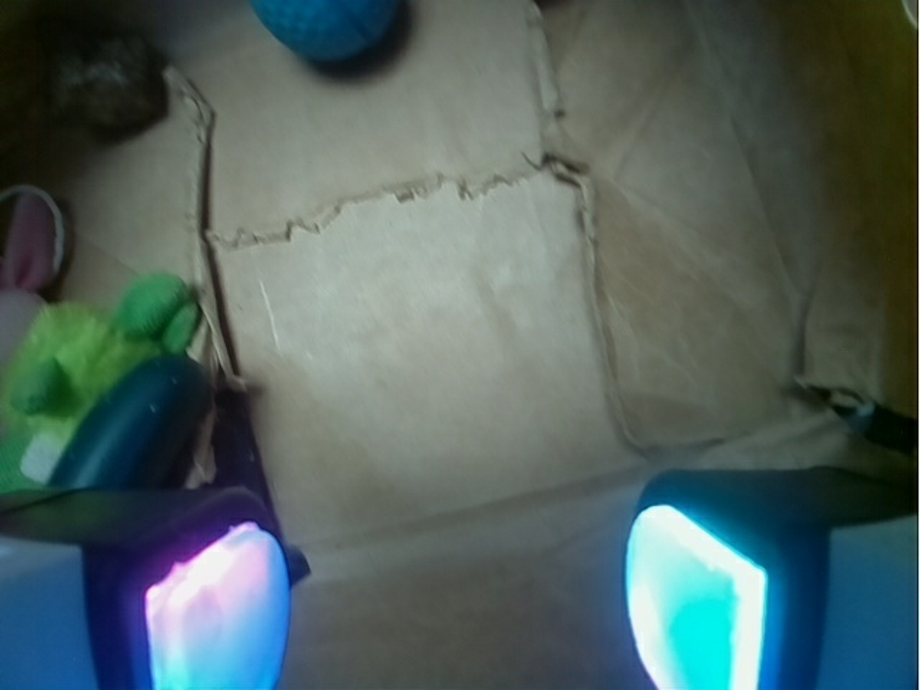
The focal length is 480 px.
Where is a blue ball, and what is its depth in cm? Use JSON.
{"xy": [324, 29], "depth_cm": 11.7}
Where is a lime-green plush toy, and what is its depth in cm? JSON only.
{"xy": [78, 351], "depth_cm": 11.1}
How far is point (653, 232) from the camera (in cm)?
12.6
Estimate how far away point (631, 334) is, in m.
0.124
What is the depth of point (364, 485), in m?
0.135
